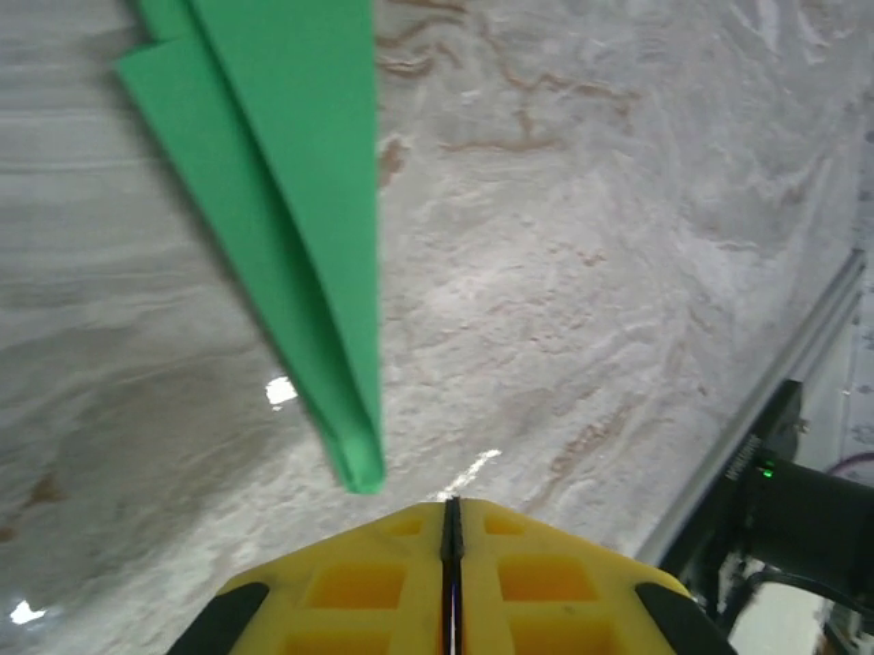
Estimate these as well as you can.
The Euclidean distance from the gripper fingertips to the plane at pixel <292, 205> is 6.3 cm.
